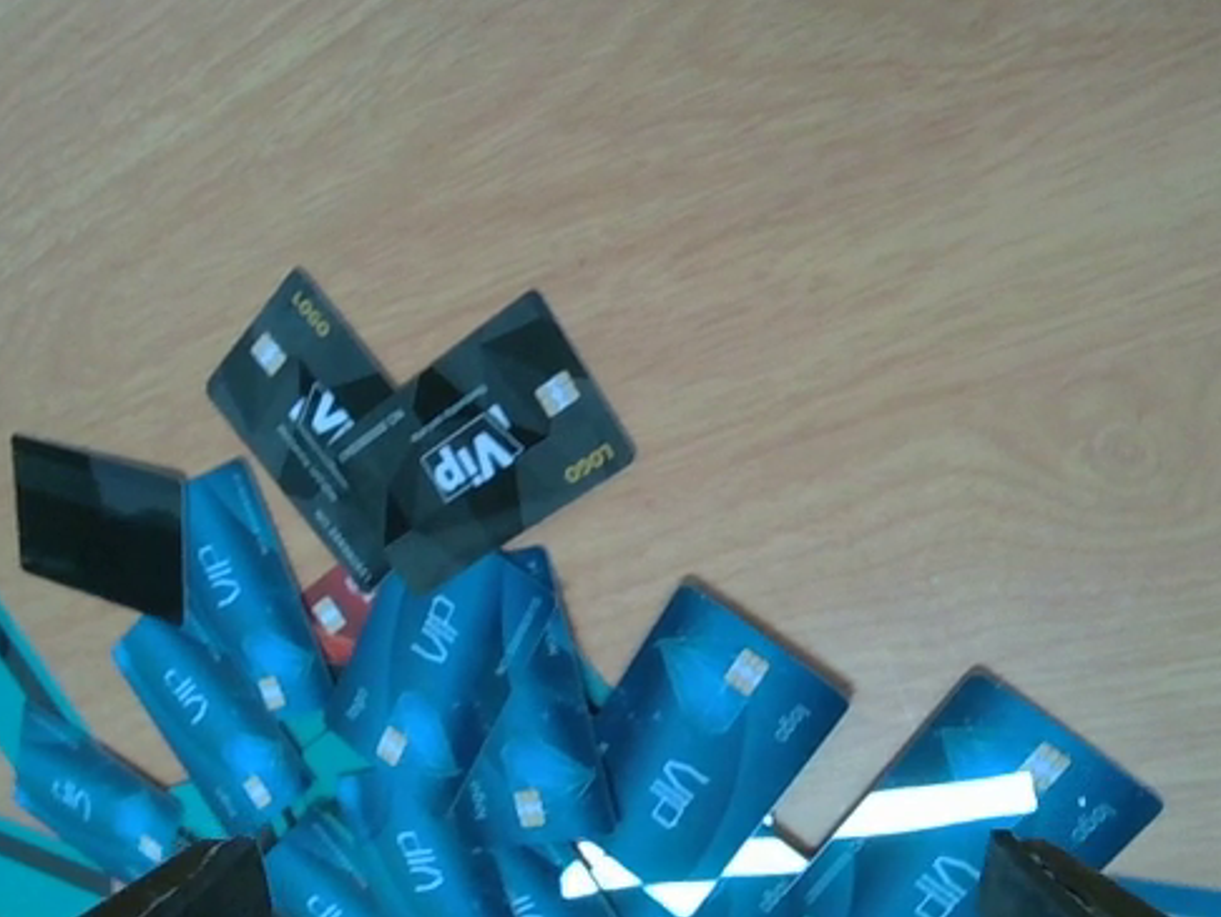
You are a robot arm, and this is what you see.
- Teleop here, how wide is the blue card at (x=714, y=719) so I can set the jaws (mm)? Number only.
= 53
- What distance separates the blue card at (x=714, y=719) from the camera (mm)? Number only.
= 267
